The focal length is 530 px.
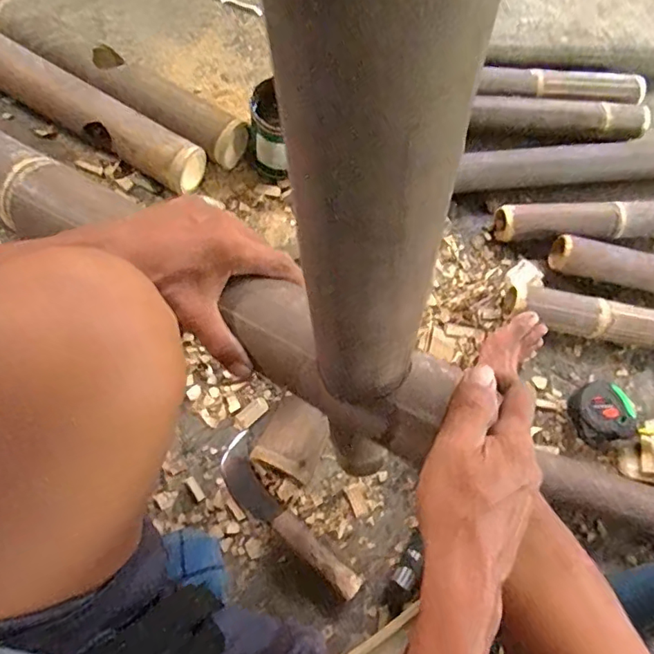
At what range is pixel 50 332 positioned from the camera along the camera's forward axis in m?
0.228

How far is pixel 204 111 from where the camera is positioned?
0.802 m

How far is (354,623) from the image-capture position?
0.655 metres

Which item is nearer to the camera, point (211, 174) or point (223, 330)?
point (223, 330)

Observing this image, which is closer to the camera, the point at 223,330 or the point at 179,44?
the point at 223,330

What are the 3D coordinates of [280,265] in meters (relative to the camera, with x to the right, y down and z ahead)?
(-0.037, -0.048, 0.416)

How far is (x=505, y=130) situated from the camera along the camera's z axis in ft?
2.870

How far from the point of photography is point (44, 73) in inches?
31.39

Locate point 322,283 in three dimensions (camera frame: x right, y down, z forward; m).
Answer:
(-0.002, -0.022, 0.266)

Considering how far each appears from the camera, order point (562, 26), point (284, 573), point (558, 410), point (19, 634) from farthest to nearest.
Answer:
point (562, 26), point (558, 410), point (284, 573), point (19, 634)

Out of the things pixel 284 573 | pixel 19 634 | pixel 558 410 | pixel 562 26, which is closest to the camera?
pixel 19 634

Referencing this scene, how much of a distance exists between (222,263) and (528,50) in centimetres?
77.0

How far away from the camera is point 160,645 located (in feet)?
1.330

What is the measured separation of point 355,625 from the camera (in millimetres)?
654

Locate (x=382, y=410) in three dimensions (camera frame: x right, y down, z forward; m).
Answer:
(0.038, 0.058, 0.365)

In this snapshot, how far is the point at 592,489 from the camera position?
0.671m

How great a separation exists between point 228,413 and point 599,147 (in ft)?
2.348

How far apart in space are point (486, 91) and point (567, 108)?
14.0 centimetres

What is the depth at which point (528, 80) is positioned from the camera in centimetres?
87.8

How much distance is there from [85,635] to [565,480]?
0.568 metres

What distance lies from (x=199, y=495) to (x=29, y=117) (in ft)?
2.172

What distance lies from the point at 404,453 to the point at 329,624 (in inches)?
15.38

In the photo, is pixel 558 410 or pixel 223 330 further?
pixel 558 410
